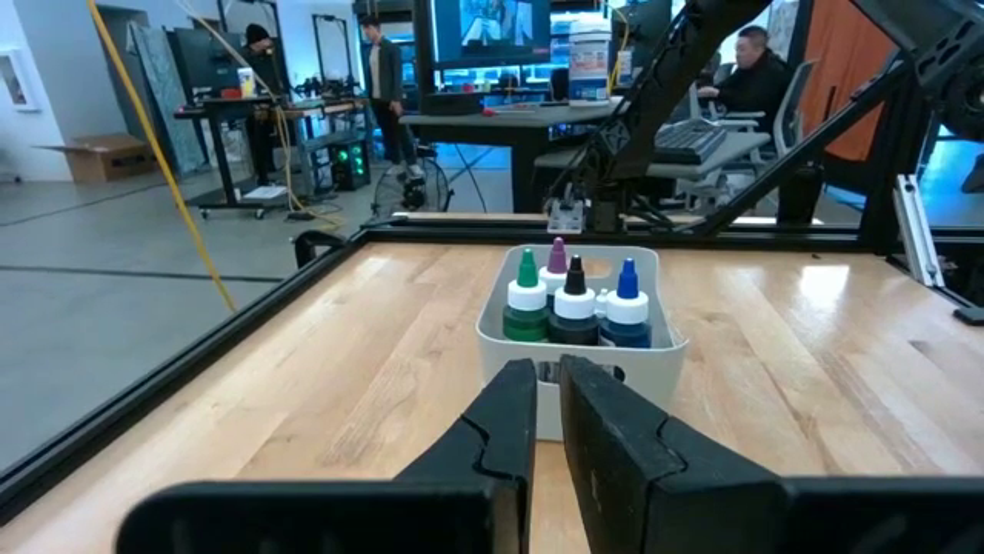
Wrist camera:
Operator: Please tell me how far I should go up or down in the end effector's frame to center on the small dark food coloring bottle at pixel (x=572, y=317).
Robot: Down: 8.1 centimetres.
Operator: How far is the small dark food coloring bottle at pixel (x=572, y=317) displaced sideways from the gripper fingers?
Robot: Right: 4.1 centimetres.
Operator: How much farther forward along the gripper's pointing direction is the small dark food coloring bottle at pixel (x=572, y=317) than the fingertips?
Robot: 21.1 centimetres.
